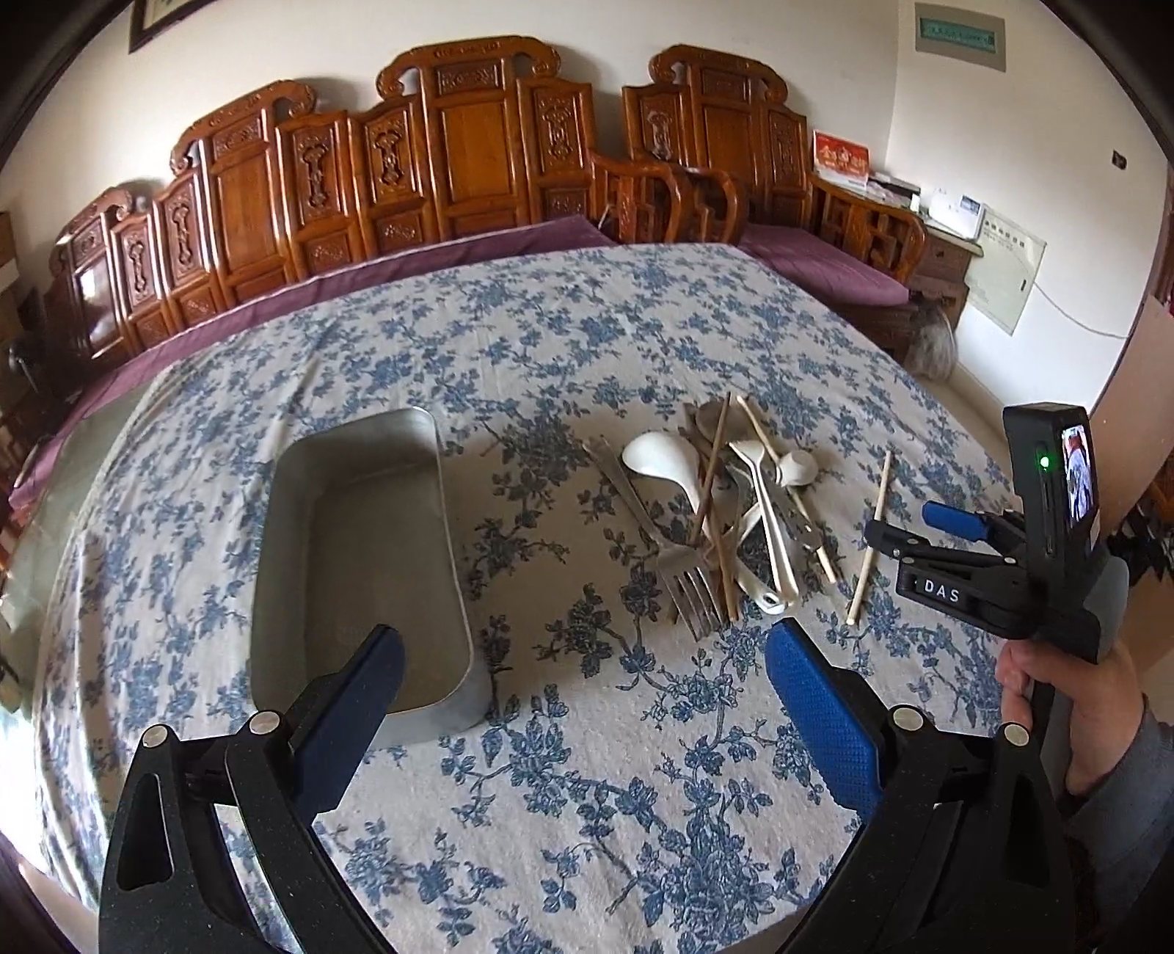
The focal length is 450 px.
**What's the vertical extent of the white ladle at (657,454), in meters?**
Its top is 0.025 m up.

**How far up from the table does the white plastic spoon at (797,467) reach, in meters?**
It stands 0.020 m high.

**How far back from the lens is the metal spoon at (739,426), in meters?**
It's roughly 0.345 m from the lens.

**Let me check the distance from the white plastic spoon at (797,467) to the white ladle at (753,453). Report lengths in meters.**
About 0.037 m.

